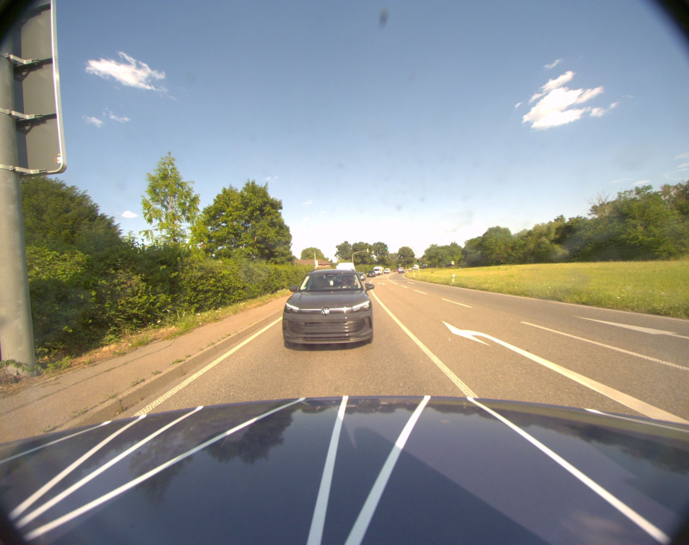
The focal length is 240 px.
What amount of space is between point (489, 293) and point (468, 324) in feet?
31.1

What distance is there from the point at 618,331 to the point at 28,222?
2076 cm

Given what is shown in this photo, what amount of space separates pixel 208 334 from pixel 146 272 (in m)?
2.58

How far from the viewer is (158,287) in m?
6.74

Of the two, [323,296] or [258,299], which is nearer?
[323,296]

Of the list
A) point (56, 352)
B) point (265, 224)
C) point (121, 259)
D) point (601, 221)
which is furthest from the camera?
point (601, 221)

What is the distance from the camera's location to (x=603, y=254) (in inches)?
1881

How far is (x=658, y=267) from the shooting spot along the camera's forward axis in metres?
20.3

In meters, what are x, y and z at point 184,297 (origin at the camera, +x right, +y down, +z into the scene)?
(-5.00, 0.68, 7.51)

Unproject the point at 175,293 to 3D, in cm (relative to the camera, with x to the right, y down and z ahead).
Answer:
(-519, 57, 737)

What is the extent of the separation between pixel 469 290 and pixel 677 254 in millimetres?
46298

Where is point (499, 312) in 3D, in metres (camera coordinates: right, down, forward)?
(5.55, 1.35, 8.76)

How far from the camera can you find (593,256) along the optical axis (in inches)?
2013

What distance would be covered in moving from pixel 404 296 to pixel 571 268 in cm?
2165

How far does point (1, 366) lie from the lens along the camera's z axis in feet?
10.9

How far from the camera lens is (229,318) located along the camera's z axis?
28.1 ft

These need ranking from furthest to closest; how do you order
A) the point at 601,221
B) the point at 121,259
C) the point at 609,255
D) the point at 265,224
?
the point at 601,221 > the point at 609,255 > the point at 265,224 > the point at 121,259

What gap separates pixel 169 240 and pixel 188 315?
8.95m

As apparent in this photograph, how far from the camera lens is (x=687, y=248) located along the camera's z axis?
36.2 m

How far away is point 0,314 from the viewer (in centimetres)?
336

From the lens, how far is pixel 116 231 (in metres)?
13.9

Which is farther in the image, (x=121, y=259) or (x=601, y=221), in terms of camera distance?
(x=601, y=221)

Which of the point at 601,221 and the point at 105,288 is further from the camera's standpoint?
the point at 601,221
